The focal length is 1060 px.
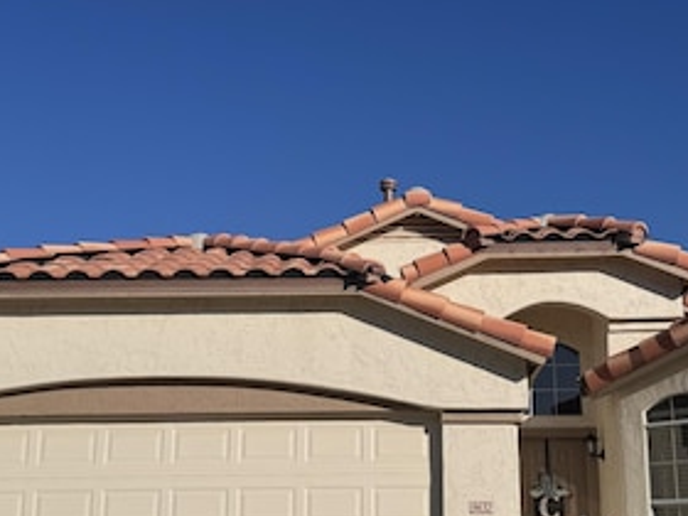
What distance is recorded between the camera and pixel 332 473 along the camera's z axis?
10.6 metres

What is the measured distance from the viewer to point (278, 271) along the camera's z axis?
1087 centimetres

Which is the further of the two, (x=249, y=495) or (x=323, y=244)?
(x=323, y=244)

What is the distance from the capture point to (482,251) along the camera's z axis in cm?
1428

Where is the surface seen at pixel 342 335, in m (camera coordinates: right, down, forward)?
(-0.01, 0.80, 10.85)

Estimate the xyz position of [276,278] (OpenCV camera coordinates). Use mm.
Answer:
(-685, 227, 10888)

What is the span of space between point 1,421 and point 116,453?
4.11 feet

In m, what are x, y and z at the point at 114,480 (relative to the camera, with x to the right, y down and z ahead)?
(-2.31, 2.25, 10.66)

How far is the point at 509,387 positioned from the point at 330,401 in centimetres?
182

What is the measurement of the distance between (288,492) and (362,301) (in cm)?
208

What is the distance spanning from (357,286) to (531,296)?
4370 mm

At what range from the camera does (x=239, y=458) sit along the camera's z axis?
10.7 metres

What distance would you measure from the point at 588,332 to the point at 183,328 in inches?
248

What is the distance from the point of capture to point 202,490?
10.6 metres

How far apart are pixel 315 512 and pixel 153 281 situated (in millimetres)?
2871

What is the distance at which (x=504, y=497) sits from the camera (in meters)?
10.3

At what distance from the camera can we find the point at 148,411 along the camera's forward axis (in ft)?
35.3

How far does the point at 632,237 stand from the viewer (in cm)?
1413

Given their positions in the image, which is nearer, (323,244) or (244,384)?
(244,384)

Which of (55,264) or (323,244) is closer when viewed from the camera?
(55,264)

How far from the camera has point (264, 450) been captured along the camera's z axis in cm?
1068
